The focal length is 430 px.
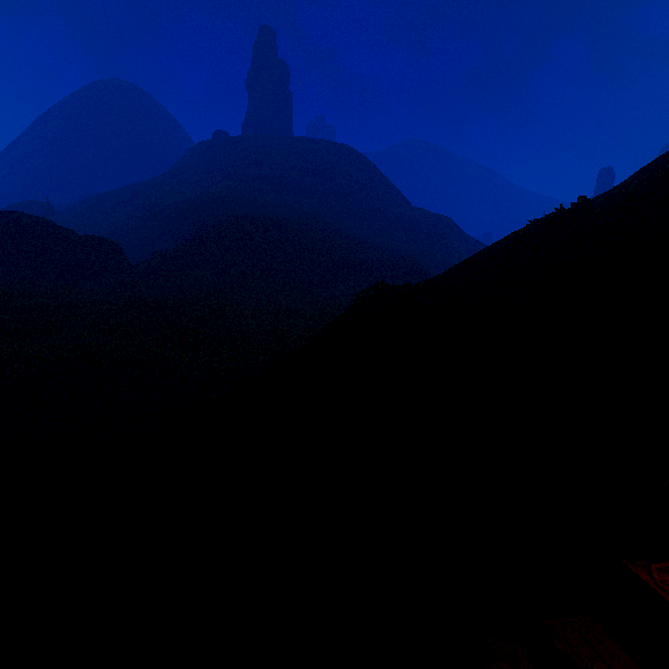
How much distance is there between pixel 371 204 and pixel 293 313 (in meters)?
48.0

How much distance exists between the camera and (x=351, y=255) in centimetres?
4255

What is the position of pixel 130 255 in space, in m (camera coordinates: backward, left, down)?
(-51.36, 25.23, -9.69)

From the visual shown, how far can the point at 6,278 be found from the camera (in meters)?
29.3

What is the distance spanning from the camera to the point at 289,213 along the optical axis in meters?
51.5

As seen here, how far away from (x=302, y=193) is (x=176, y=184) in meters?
22.9

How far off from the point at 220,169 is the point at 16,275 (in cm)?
5046

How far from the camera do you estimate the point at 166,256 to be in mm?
34674

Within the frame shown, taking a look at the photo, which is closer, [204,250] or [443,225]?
[204,250]

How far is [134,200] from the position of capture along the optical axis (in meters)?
65.7

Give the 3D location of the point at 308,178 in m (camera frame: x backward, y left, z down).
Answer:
(-68.13, 4.21, -25.09)

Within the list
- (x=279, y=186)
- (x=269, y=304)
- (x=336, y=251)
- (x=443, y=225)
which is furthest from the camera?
(x=443, y=225)

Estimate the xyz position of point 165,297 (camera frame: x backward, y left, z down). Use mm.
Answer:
(-24294, 9776, -2118)

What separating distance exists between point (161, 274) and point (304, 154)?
171 ft

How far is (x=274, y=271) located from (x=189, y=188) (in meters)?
39.8

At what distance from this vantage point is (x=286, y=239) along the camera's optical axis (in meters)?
41.0

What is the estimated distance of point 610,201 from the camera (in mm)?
13062

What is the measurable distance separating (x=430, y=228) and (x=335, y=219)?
1584cm

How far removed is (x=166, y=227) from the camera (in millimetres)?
51405

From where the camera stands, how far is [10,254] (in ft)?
96.3

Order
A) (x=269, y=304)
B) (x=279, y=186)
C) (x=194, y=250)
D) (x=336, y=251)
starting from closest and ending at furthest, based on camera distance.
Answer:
(x=269, y=304)
(x=194, y=250)
(x=336, y=251)
(x=279, y=186)
